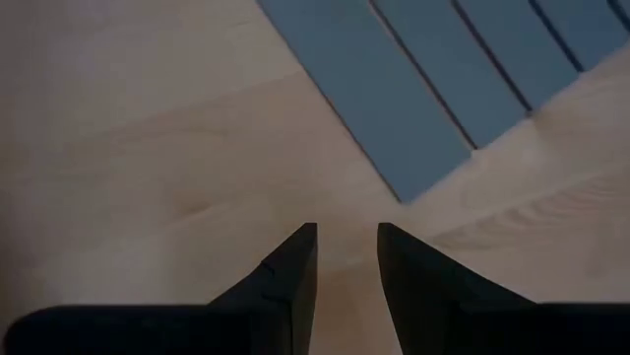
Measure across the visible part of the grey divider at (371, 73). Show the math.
Physical size ~ 4.1 cm
Opposite edges: (331, 103), (400, 53)
Size in pixels = sqrt((400 - 331)**2 + (103 - 53)**2) = 85 px
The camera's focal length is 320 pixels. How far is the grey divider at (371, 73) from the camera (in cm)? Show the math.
Depth = focal length * physical size / size in pixels = 320 * 4.1 / 85 = 15.4 cm
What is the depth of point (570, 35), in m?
0.159
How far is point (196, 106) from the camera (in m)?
0.137
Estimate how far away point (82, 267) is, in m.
0.130
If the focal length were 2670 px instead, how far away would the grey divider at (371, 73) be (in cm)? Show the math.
Depth = focal length * physical size / size in pixels = 2670 * 4.1 / 85 = 128.8 cm
